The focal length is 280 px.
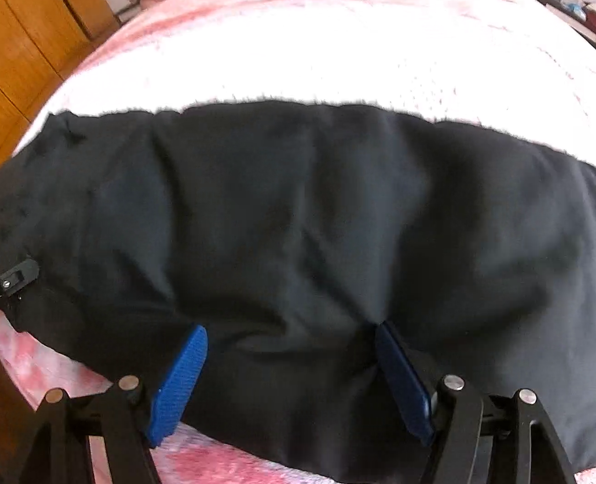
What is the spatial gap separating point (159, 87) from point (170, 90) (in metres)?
0.030

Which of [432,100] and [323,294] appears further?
[432,100]

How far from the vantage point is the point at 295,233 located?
11.6 centimetres

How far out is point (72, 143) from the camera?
17.0cm

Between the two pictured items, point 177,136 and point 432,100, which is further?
point 432,100

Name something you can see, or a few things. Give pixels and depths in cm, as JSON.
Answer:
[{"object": "pants", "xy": [312, 232], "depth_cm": 11.5}]

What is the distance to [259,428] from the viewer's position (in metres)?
0.095

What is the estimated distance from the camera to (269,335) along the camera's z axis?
11.0 cm

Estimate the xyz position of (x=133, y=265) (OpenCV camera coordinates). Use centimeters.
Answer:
(-8.3, 1.1, 12.5)

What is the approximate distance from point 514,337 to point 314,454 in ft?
0.314

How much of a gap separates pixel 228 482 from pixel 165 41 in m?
0.557

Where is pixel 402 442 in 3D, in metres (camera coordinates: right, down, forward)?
(0.041, 0.076, 0.082)

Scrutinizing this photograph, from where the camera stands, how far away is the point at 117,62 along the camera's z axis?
1.215 feet

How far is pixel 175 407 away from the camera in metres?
0.070

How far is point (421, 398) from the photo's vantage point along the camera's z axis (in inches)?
2.55

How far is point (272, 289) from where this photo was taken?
0.111m

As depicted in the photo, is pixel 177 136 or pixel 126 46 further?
pixel 126 46

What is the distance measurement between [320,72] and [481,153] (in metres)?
0.168
